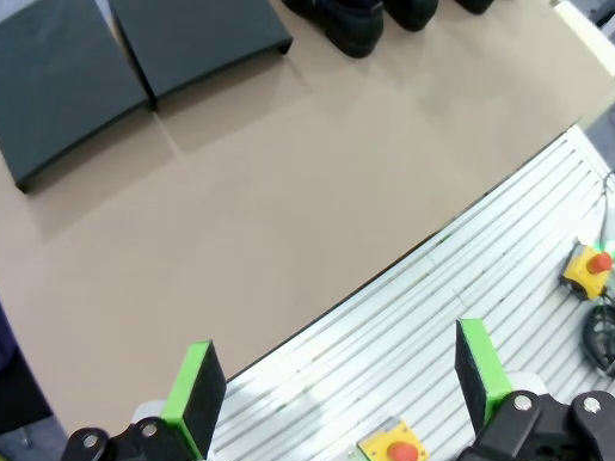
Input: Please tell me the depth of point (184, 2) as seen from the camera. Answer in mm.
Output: 547 mm
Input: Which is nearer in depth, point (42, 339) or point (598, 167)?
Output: Point (42, 339)
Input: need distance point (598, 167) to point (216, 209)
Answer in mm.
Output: 848 mm
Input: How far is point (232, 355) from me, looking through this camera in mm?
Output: 505 mm
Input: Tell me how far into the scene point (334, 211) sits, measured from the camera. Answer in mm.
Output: 577 mm
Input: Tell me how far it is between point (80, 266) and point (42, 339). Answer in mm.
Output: 110 mm
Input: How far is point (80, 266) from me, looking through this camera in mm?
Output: 511 mm
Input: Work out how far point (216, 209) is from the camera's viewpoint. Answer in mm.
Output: 558 mm
